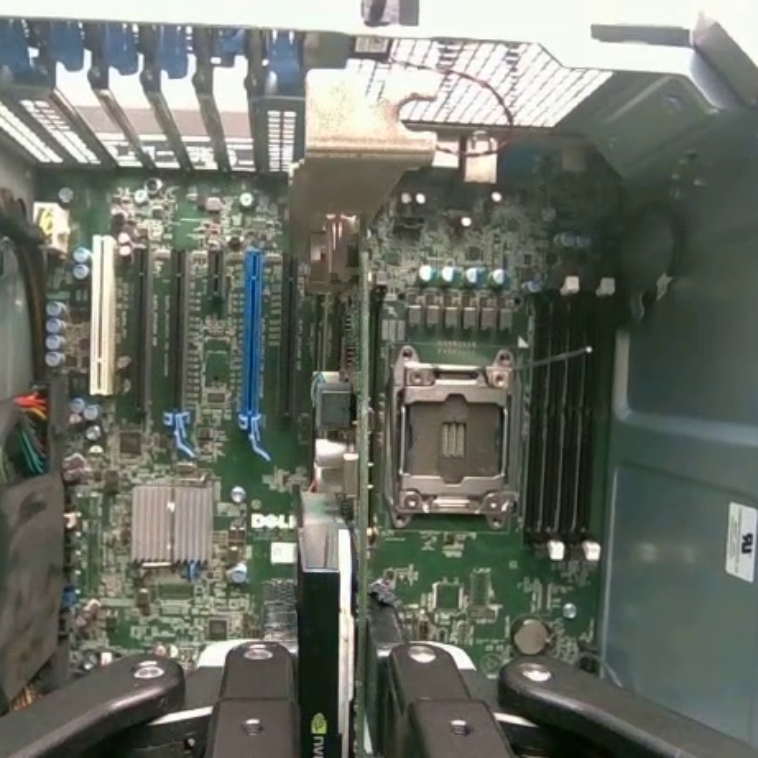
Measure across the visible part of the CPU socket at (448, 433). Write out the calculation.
Actual span ≈ 8.4 cm
Endpoints: (448, 365), (450, 513)
Span in pixels = √((450 − 448)² + (513 − 365)²) = 148 px
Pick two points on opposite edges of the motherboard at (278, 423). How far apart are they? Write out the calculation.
Actual span ≈ 29.7 cm
Endpoints: (68, 432), (592, 412)
Span in pixels = √((592 − 68)² + (432 − 412)²) = 524 px
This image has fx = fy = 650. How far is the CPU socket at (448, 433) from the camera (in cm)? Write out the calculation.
Distance from the camera = focal length × actual span / span in pixels = 650 × 8.4 / 148 = 36.9 cm
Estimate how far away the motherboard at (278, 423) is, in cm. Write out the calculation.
Distance from the camera = focal length × actual span / span in pixels = 650 × 29.7 / 524 = 36.8 cm
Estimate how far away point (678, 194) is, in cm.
31.1
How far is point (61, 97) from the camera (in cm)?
26.1
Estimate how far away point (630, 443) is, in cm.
35.3
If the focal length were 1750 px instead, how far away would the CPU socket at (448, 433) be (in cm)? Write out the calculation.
Distance from the camera = focal length × actual span / span in pixels = 1750 × 8.4 / 148 = 99.3 cm
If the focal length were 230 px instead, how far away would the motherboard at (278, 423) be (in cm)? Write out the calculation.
Distance from the camera = focal length × actual span / span in pixels = 230 × 29.7 / 524 = 13.0 cm
